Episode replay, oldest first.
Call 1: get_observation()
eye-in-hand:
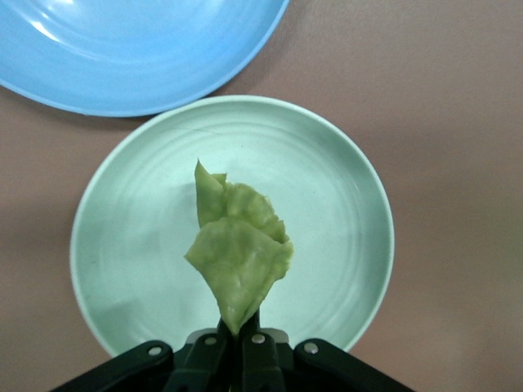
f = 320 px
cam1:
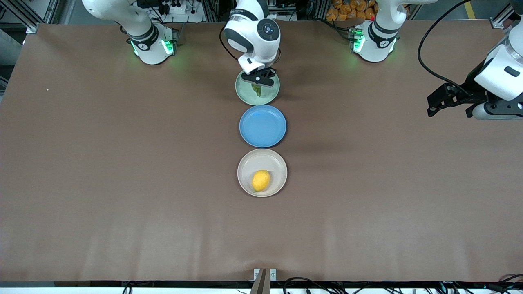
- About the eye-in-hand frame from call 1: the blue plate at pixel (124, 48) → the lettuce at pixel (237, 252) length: 14 cm
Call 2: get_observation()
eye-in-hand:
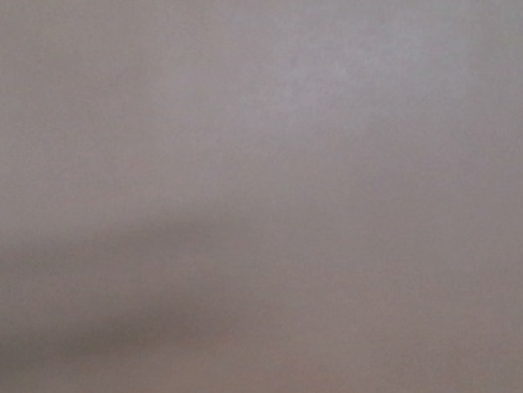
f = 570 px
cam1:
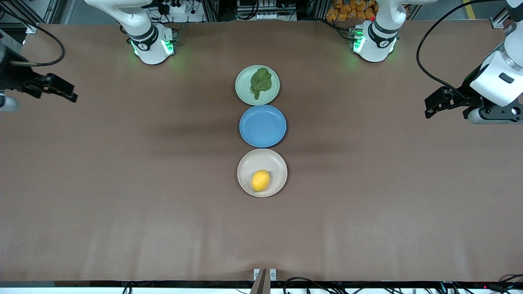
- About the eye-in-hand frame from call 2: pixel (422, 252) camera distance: 62 cm
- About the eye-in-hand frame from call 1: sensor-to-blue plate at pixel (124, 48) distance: 19 cm
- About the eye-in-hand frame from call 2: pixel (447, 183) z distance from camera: 61 cm
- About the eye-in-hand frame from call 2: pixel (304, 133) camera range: 60 cm
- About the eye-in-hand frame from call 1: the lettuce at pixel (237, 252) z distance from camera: 14 cm
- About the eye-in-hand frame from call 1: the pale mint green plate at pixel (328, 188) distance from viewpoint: 22 cm
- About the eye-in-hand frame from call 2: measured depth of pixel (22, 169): 60 cm
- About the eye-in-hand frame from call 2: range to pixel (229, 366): 63 cm
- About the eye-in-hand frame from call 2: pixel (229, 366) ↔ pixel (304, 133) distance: 27 cm
